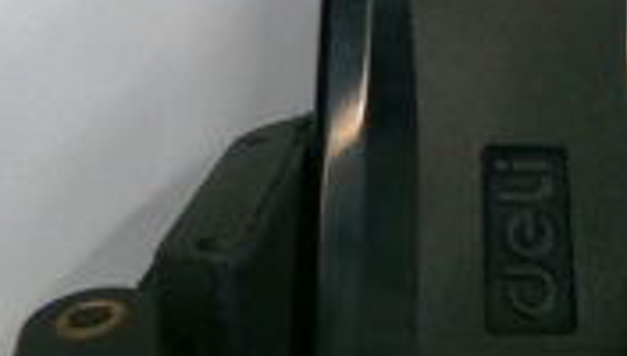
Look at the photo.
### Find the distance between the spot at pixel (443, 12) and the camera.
3.3 inches

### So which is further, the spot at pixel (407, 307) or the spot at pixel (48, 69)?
the spot at pixel (48, 69)

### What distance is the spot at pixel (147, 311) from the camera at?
2.6 inches

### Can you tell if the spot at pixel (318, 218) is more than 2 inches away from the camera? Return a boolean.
true

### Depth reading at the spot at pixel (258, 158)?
3.4 inches

